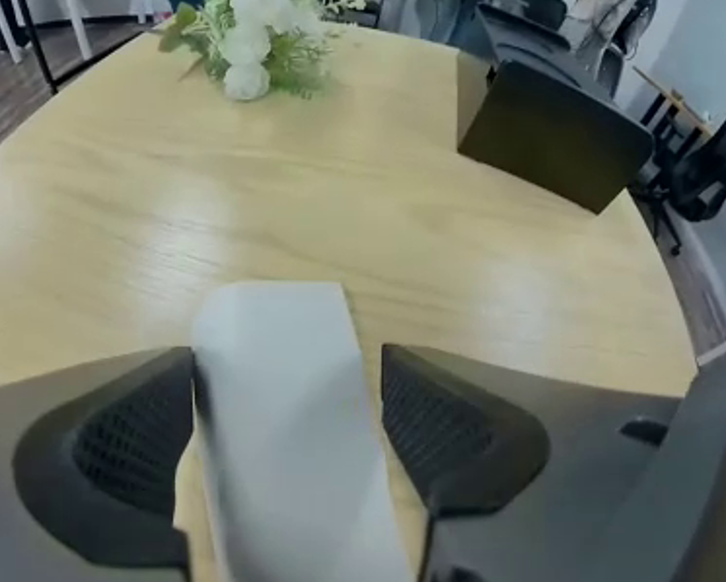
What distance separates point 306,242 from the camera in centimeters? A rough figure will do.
Around 16 cm
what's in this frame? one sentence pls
A gripper's two dark, textured fingers are over a light wood table, with a pale flat-looking item between them and white flowers and a dark boxy object further back.
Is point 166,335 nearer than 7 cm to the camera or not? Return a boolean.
False
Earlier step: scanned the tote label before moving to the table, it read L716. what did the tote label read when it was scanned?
The tote label read L716.
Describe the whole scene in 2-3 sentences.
The view looks across a light wood tabletop with a rounded edge, with a pale, smooth item near the camera. White flowers with green leaves are at the far side, and a dark boxy object is to the right. Behind the table is a room with chairs and other furniture.
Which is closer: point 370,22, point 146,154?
Point 146,154
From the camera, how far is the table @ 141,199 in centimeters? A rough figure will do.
Around 14 cm
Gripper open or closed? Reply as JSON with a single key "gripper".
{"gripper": "open"}
